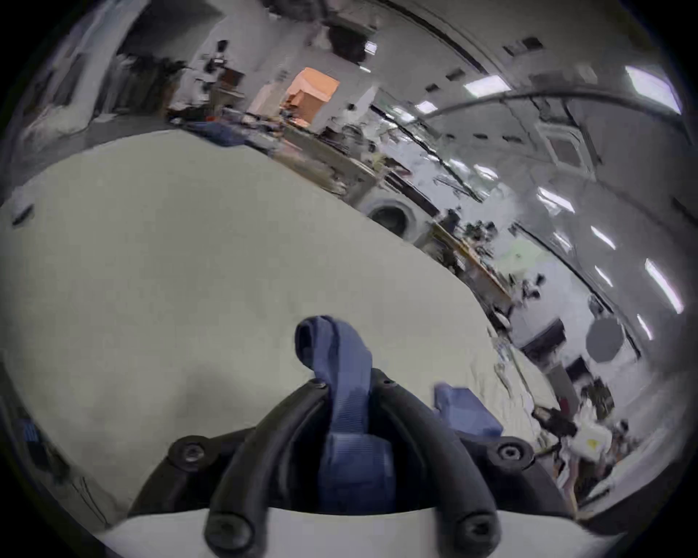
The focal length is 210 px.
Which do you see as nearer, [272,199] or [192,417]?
[192,417]

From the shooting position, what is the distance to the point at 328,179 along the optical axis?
72.83 inches

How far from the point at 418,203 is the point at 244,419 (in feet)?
5.460

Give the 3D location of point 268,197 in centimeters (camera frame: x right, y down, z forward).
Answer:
(-23.9, -24.3, 55.5)

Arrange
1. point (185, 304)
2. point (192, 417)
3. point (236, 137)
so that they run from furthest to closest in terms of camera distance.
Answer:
point (236, 137) → point (185, 304) → point (192, 417)

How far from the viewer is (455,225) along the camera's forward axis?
2.162 meters

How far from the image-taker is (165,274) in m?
0.220

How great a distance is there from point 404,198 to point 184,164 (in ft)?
4.680

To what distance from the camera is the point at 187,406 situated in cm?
14.9

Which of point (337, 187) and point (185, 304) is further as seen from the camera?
point (337, 187)

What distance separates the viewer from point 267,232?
0.439 m

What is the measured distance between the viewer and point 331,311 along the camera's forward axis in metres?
0.395

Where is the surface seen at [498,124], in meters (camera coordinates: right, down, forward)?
(5.590, -5.837, 4.916)

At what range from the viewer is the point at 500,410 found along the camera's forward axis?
49.2cm

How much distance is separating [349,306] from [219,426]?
33.3 cm

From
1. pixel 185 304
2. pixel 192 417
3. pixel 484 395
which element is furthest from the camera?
pixel 484 395

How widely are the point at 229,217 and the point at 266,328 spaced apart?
10.67 inches

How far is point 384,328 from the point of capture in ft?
1.504

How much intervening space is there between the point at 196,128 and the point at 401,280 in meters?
1.023

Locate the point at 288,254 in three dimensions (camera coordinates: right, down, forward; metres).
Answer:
(-0.132, -0.054, 0.433)

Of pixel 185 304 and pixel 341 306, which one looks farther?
pixel 341 306

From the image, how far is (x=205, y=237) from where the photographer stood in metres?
0.312

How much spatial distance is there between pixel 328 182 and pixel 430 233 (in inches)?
40.80
